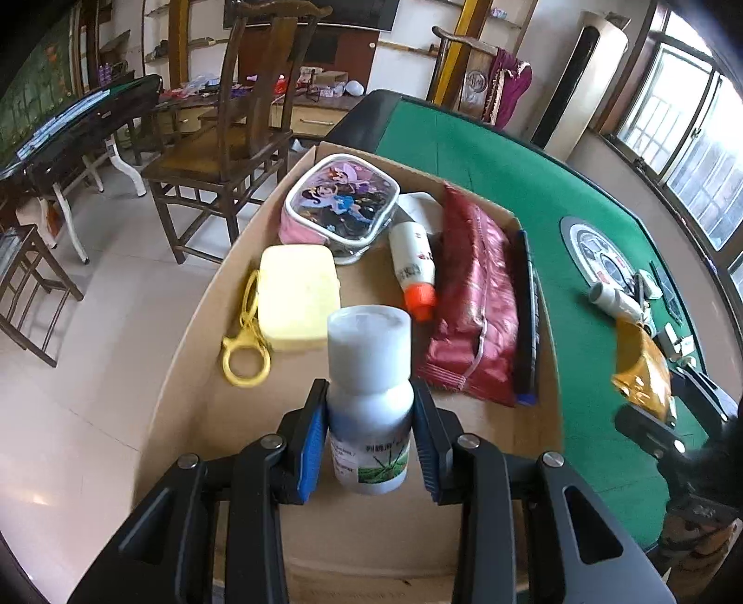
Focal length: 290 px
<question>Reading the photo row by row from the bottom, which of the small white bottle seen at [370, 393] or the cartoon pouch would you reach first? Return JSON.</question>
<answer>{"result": "the small white bottle"}</answer>
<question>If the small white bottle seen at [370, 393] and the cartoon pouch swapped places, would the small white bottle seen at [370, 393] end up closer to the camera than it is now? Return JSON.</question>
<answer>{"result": "no"}</answer>
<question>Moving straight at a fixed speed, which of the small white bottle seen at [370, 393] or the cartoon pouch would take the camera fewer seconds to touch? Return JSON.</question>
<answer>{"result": "the small white bottle"}</answer>
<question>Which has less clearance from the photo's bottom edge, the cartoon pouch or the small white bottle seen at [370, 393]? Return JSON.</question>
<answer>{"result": "the small white bottle"}</answer>
